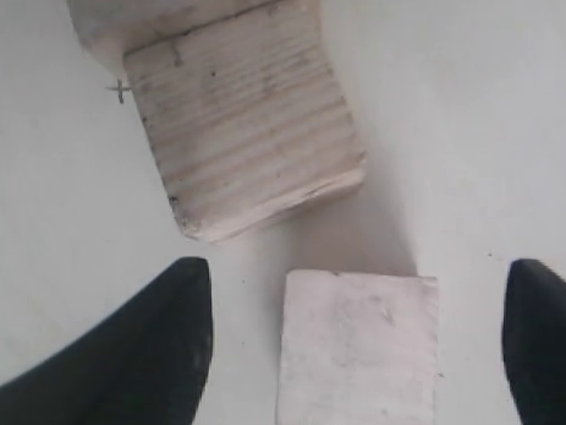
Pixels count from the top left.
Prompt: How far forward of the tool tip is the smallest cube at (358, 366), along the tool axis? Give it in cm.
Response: 1.7

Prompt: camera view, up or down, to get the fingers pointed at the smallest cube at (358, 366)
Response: down

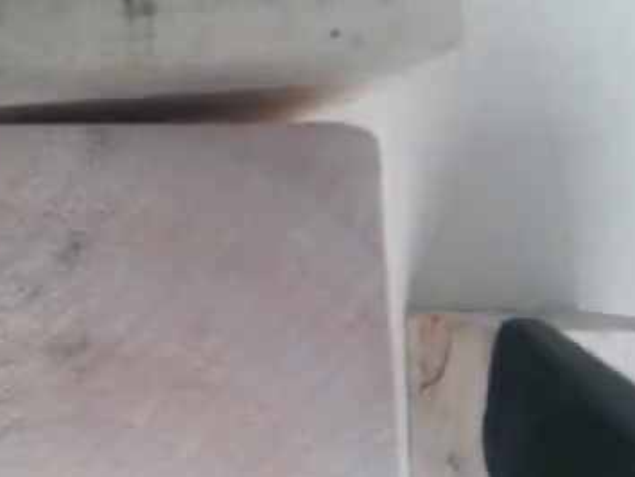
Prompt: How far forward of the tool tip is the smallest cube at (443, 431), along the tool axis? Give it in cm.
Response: 3.3

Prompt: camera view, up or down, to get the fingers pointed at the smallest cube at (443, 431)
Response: down

